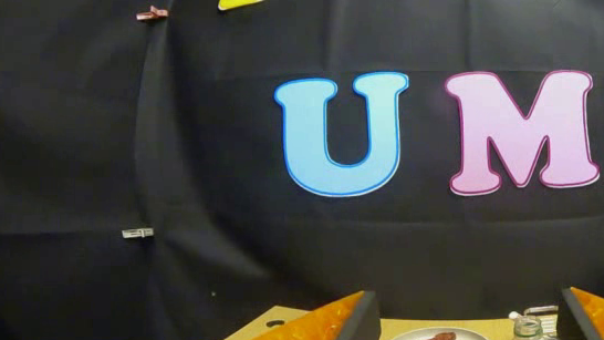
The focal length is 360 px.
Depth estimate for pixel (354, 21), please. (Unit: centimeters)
Roughly 79.4cm
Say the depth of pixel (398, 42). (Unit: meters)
Roughly 0.754m
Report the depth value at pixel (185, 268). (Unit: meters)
Roughly 0.993m
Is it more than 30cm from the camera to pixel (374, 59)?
Yes
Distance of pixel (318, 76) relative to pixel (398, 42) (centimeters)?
Roughly 20.7cm
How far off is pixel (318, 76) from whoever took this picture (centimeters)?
Roughly 82.8cm
